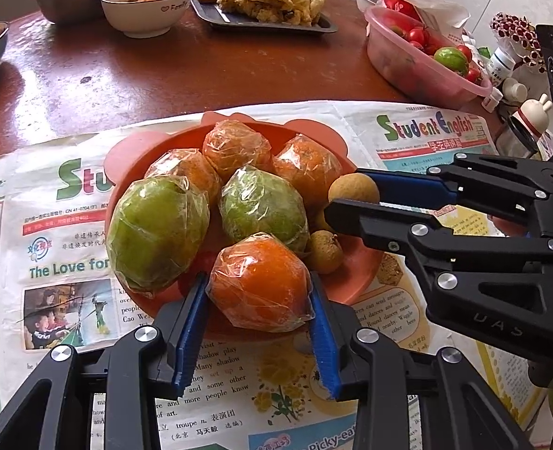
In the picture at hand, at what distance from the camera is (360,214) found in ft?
0.424

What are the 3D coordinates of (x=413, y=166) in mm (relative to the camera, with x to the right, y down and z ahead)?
(131, -54, 249)

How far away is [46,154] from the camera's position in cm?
15.5

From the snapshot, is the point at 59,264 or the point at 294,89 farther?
the point at 294,89

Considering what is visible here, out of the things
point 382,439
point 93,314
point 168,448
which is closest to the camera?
point 382,439

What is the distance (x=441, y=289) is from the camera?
81mm

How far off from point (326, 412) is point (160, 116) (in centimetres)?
23.6

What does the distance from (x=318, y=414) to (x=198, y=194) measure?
5.06 inches

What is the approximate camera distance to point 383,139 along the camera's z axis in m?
0.254

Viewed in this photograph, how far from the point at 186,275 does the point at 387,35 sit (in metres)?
0.323

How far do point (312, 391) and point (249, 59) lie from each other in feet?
1.016

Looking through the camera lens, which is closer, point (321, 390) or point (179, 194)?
point (179, 194)

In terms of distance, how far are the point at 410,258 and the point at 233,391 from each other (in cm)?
10.5

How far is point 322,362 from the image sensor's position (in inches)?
3.29

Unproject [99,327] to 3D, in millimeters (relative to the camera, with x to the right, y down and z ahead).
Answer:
(-91, 55, 124)

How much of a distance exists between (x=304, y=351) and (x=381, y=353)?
0.082 meters

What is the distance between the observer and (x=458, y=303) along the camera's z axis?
77 mm

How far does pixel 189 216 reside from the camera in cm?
10.8

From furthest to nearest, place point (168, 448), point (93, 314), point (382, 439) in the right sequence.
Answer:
1. point (93, 314)
2. point (168, 448)
3. point (382, 439)

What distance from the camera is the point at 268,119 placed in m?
0.228

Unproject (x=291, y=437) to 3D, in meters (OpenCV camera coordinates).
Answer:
(0.010, 0.111, 0.122)

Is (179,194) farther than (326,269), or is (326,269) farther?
(326,269)

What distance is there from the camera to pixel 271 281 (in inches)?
3.92
